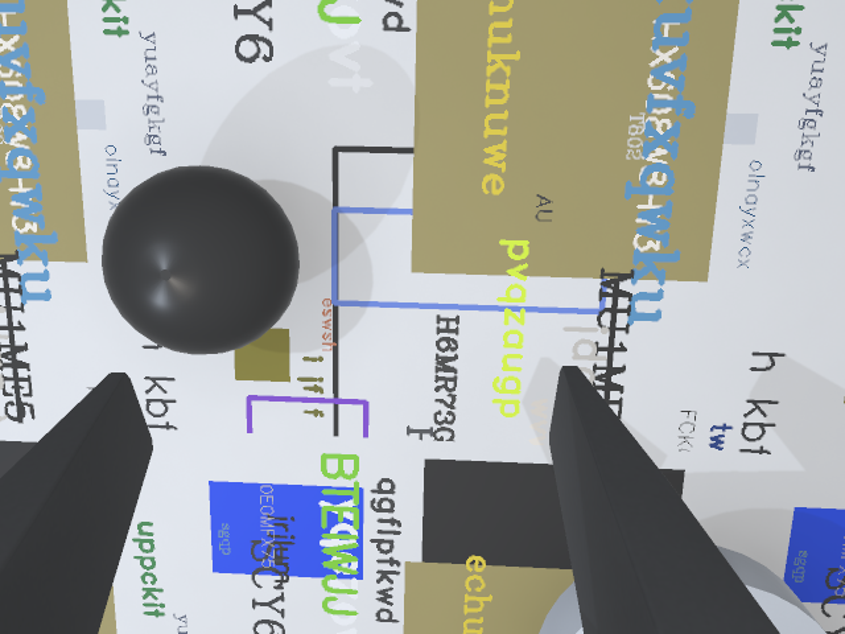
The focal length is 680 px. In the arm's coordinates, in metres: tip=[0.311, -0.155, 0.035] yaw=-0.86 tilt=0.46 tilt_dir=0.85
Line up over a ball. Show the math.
Ball: pixel (200, 259)
Spot straight below the gripper: (405, 282)
Gap right in the image ~ -0.050 m
Gap up in the image ~ 0.015 m
Image right, in the arm's axes = (cos(yaw), sin(yaw)) = (cos(-0.86), sin(-0.86)) = (0.652, -0.758)
Image up, in the arm's axes = (-sin(yaw), cos(yaw)) = (0.758, 0.652)
Move = gap right * image right + gap up * image up = -0.050 * (0.652, -0.758) + 0.015 * (0.758, 0.652) = (-0.021, 0.048) m
New position = tip + move = (0.311, -0.155) + (-0.021, 0.048) = (0.290, -0.107) m
Length of the move = sqrt((-0.021)**2 + 0.048**2) = 0.052 m
Lined up already (within 0.02 m)? 0.052 >= 0.02, so no
